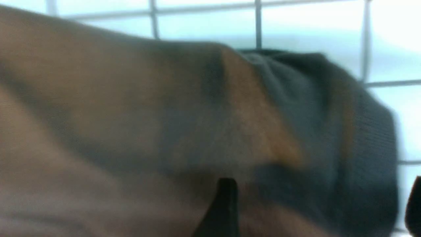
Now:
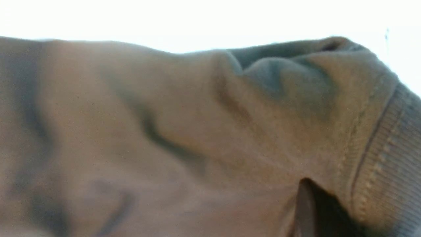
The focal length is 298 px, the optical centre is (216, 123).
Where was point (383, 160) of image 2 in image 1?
moved
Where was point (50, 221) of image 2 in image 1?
out of view
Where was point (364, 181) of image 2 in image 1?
moved
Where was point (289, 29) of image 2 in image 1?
out of view
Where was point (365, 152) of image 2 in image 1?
moved
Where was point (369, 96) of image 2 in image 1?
moved
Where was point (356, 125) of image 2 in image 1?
moved
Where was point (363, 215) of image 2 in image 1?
on the gripper
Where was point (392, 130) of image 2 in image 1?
moved
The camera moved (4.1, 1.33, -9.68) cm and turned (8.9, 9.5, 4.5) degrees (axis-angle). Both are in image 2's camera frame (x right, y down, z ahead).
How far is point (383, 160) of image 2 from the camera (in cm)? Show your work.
Match in image 1: it moved, so can't triangulate
Estimated depth ~ 8.2 cm
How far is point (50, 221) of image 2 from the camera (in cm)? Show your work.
Match in image 1: out of view, so can't triangulate
Estimated depth ~ 19.6 cm
